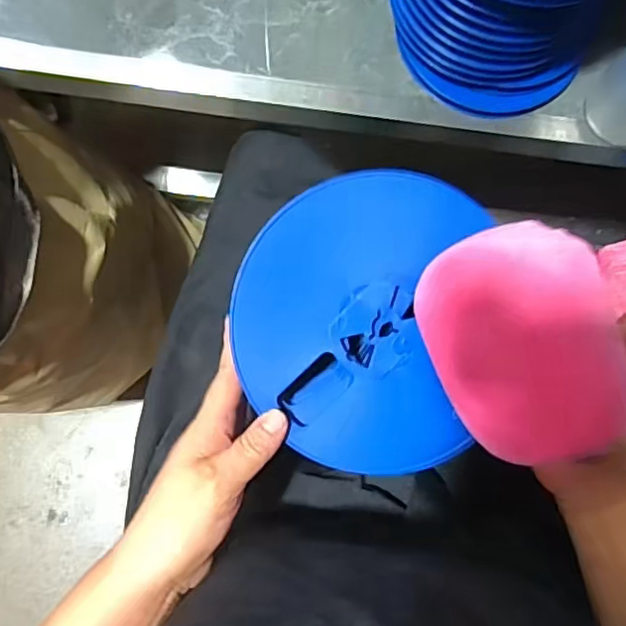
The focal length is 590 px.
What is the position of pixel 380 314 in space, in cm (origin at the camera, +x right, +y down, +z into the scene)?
(4.0, 0.2, 34.7)

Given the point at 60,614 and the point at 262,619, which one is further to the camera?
the point at 60,614

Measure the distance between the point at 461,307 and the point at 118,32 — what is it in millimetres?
427

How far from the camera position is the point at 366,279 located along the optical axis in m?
0.345

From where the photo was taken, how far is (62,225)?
0.551 metres

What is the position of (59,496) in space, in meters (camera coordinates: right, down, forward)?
(-0.382, 0.278, 0.868)

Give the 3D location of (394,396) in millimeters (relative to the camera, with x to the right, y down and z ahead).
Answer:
(48, 50, 346)

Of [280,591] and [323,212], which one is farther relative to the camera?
[323,212]

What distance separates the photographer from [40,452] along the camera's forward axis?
87.1cm

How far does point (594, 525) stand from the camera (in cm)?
33.8

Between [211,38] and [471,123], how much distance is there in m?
0.255

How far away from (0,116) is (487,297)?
49.7 cm

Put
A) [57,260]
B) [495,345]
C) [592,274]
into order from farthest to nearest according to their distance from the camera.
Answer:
[57,260]
[495,345]
[592,274]

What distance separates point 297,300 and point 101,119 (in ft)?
2.332

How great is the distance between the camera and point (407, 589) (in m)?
0.278

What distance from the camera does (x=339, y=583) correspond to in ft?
0.932

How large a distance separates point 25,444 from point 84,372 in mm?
281

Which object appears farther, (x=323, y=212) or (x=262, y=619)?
(x=323, y=212)

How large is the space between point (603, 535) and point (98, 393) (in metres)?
0.606

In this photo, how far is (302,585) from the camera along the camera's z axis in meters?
0.284

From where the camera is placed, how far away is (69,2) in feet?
1.766

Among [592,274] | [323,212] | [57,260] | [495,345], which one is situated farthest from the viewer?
[57,260]

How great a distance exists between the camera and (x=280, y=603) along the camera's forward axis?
27.2cm
